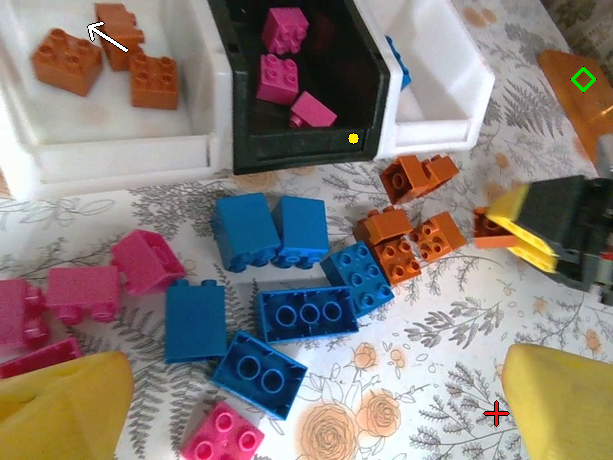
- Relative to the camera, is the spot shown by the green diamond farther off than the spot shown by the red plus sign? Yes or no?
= yes
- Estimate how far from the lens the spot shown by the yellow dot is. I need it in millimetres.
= 286
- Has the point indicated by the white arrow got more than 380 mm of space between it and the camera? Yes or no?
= no
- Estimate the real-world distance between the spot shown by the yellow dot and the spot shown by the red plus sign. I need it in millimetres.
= 238
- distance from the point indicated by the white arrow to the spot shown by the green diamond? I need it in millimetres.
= 632
